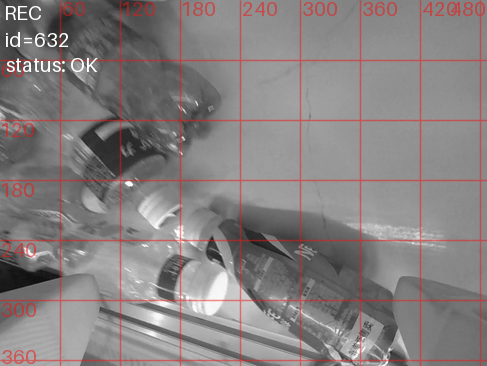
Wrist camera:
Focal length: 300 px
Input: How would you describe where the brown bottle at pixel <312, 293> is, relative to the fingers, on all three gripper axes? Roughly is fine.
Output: right by 4 cm, then down by 7 cm, then forward by 7 cm
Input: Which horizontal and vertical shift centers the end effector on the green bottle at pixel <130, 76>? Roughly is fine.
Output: left by 8 cm, then up by 5 cm
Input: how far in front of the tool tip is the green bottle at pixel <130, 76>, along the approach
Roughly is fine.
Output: 14 cm
